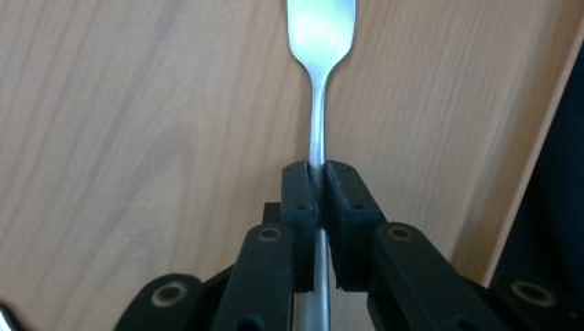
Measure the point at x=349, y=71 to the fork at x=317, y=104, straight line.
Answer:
1.8 centimeters
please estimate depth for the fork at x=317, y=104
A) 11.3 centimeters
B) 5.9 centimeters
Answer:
A
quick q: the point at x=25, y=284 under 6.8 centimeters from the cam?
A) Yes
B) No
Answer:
B
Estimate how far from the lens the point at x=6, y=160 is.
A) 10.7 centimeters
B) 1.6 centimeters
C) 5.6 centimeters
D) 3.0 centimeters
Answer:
A
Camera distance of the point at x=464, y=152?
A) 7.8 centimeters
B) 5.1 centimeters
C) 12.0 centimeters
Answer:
C
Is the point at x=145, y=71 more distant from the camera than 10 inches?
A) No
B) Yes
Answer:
A
